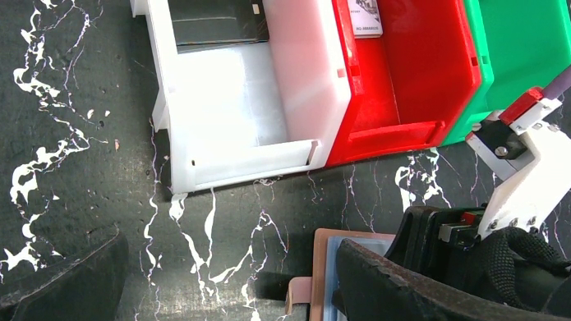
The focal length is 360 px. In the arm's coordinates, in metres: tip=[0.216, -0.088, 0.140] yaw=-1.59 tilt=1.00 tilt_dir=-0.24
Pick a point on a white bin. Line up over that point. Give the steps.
White bin: at (255, 98)
Going straight down, the gripper lands at: (178, 237)
Error right in the image ≈ 0.061 m
Error up in the image ≈ 0.115 m
Image right, in the arm's axes = (cos(yaw), sin(yaw)) = (cos(-1.59), sin(-1.59)) = (-0.019, -1.000)
Image up, in the arm's axes = (-sin(yaw), cos(yaw)) = (1.000, -0.019)
Move = error right × image right + error up × image up = 0.061 × (-0.019, -1.000) + 0.115 × (1.000, -0.019) = (0.114, -0.063) m
Goal = tip + move = (0.216, -0.088) + (0.114, -0.063) = (0.330, -0.151) m
Length of the move = √(0.114² + (-0.063)²) = 0.130 m
Lined up to begin with (within 0.02 m)? 0.130 ≥ 0.02, so no
